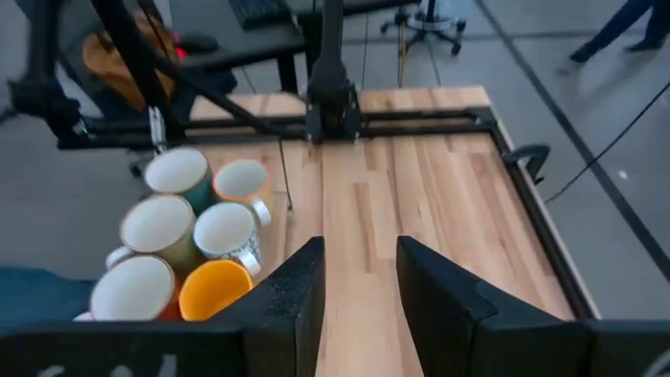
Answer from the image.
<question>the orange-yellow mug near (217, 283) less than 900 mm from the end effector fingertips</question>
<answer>yes</answer>
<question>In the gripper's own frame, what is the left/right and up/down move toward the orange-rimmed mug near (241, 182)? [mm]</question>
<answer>left 150 mm / down 111 mm</answer>
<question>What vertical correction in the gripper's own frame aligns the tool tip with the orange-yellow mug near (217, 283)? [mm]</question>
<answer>down 214 mm</answer>
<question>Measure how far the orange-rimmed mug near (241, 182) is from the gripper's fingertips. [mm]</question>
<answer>430 mm</answer>
